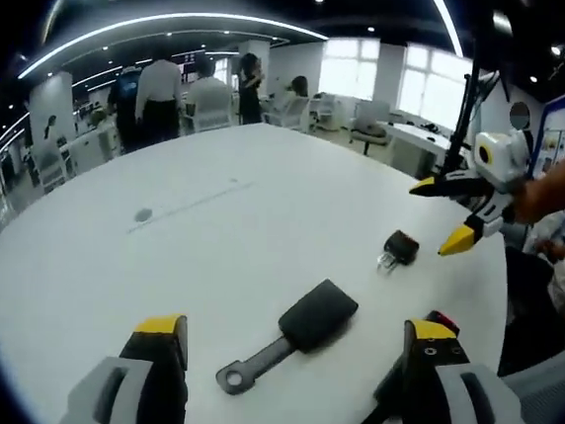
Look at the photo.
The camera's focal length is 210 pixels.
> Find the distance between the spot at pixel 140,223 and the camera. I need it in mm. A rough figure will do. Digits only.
327
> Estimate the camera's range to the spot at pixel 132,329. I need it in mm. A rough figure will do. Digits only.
167
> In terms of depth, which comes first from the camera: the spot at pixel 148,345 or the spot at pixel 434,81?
spot at pixel 148,345
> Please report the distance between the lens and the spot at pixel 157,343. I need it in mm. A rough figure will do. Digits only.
67
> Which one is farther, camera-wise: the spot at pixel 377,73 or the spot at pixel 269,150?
spot at pixel 377,73
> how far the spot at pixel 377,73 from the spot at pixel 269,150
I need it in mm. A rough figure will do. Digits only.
5077
